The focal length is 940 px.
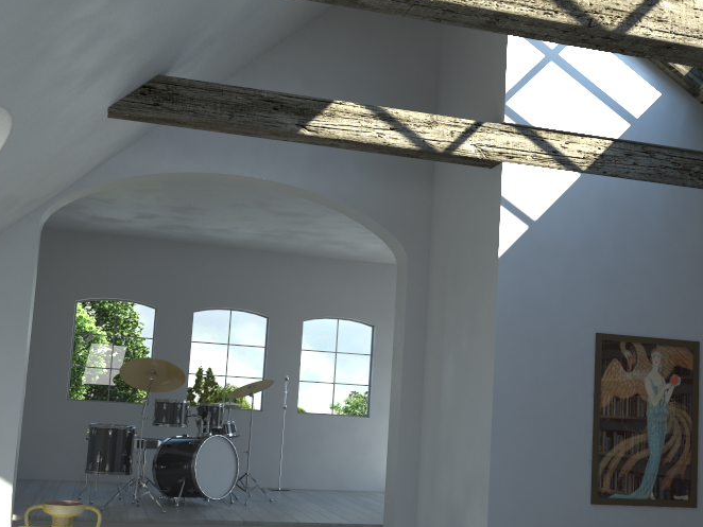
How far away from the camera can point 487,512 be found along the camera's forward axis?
5.48 meters

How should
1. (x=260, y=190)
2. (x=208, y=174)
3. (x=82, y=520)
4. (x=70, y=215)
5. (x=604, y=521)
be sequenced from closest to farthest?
(x=604, y=521) < (x=208, y=174) < (x=82, y=520) < (x=260, y=190) < (x=70, y=215)

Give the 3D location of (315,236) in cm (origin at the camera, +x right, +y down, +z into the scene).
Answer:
(-40, -30, 1072)

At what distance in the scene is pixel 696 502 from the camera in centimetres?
582

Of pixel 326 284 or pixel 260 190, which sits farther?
pixel 326 284

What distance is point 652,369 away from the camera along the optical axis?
19.3 feet

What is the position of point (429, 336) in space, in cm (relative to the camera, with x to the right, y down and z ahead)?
(57, 53, 679)

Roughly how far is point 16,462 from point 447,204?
3403 millimetres

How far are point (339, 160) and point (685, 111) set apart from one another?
2.39m

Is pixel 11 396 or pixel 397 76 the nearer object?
pixel 11 396

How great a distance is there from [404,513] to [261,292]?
5591 millimetres

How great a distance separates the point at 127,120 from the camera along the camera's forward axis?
5.82 m

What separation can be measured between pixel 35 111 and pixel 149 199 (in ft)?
15.9

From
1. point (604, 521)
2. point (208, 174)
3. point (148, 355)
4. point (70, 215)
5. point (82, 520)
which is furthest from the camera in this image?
point (148, 355)

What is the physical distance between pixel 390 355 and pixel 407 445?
543cm

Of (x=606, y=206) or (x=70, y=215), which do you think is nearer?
(x=606, y=206)

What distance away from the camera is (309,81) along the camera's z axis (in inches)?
272

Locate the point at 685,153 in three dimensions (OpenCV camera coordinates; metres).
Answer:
(2.19, -0.72, 6.17)

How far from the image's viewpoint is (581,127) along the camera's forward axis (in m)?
5.98

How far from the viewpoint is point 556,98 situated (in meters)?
5.96

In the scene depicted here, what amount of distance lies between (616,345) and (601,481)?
33.4 inches

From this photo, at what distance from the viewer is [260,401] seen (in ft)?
38.5

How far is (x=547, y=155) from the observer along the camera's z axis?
19.4 ft
